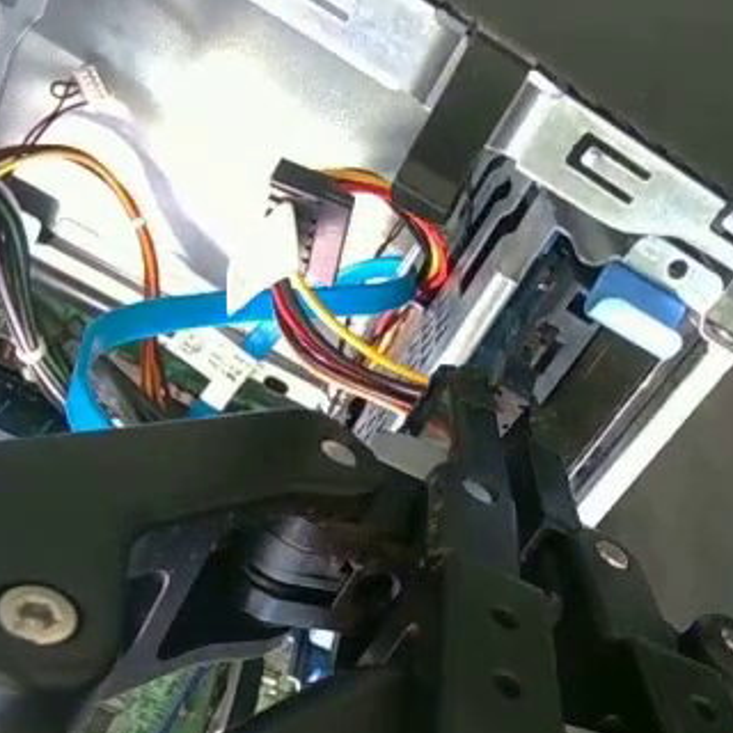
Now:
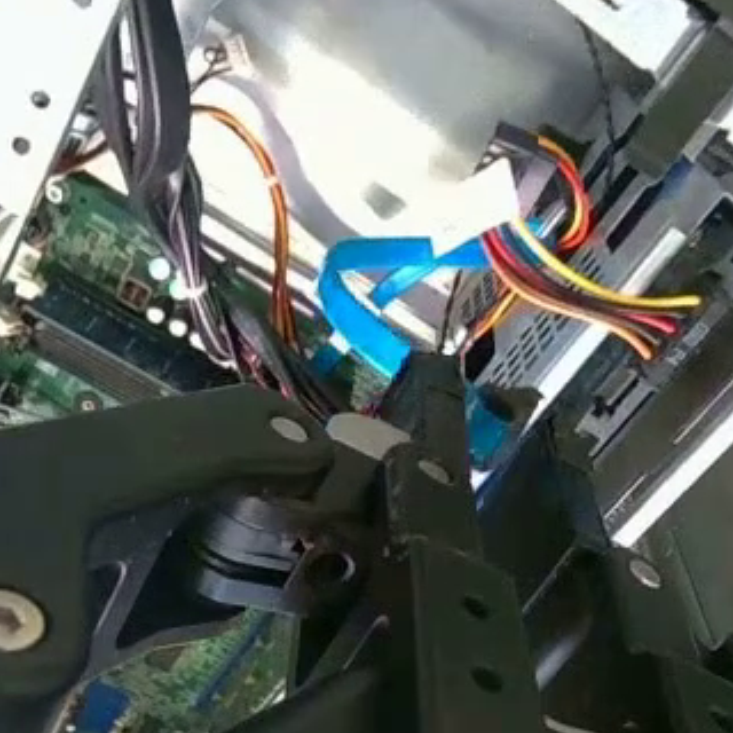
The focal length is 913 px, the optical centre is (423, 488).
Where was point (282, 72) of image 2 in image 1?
[147, 101]
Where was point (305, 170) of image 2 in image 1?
[184, 208]
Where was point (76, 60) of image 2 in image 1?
out of view
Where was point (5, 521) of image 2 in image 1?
on the gripper
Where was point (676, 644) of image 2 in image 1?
on the gripper
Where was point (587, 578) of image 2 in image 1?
on the gripper
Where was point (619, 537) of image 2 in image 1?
hidden
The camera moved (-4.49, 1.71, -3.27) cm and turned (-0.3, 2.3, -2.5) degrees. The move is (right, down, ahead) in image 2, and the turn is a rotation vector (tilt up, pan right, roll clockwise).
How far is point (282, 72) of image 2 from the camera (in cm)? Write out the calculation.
In image 1: (147, 101)
Lens distortion: small
With the camera's turn undone = (147, 101) rotated by (0.3, -2.3, 2.5) degrees = (123, 78)
Parallax in x = 123 - 282 = -159 px
Pixels from centre = 123 - 423 = -300 px
Depth = (focal length * move right - pixels from centre * move ahead) / parallax = (913 * (-4.49) - (-300) * (-3.27)) / (-159) = (-4099.37 - 981) / (-159) = -5080.37 / (-159) = 32.0 cm
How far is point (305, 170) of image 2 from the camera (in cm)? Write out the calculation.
In image 1: (184, 208)
Lens distortion: small
With the camera's turn undone = (184, 208) rotated by (0.3, -2.3, 2.5) degrees = (157, 188)
Parallax in x = 157 - 305 = -148 px
Pixels from centre = 157 - 423 = -266 px
Depth = (focal length * move right - pixels from centre * move ahead) / parallax = (913 * (-4.49) - (-266) * (-3.27)) / (-148) = (-4099.37 - 869.82) / (-148) = -4969.19 / (-148) = 33.6 cm
